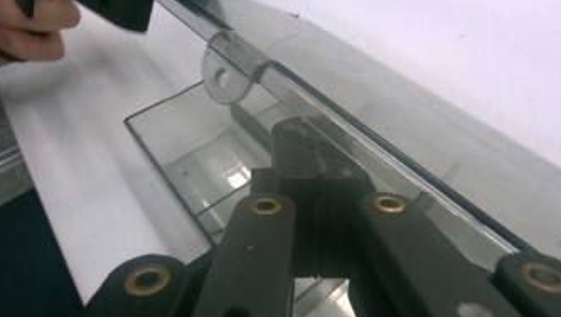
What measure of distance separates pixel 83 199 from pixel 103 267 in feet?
0.155

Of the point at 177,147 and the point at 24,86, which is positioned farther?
the point at 24,86

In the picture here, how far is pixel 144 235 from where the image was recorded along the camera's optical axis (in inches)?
7.51

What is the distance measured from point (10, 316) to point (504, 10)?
446mm

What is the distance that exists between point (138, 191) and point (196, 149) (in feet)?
0.135

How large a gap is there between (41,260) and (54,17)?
17.1cm

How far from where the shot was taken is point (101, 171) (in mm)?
219

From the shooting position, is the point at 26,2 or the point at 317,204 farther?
the point at 26,2

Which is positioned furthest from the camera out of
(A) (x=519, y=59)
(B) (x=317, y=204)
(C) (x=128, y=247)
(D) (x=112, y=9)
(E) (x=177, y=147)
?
(A) (x=519, y=59)

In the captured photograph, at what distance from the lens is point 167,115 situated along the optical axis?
246 millimetres

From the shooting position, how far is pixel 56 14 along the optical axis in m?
0.213

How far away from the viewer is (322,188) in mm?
80

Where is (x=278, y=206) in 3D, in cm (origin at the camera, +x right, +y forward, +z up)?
(0.0, 7.4, -1.0)

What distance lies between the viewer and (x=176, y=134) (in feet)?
0.767

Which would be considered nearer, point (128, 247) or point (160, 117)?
point (128, 247)

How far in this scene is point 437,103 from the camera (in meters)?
0.243

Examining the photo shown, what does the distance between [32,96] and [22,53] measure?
0.162 ft

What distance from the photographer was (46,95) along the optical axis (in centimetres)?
26.8

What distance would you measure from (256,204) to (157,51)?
262mm

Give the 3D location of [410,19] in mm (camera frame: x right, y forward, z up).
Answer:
(111, 312, 119)

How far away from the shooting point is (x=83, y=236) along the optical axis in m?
0.192

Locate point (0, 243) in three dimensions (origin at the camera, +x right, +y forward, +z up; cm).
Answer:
(-21.2, 27.4, -6.4)

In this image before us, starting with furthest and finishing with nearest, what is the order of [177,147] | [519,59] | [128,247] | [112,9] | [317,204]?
[519,59]
[177,147]
[128,247]
[112,9]
[317,204]
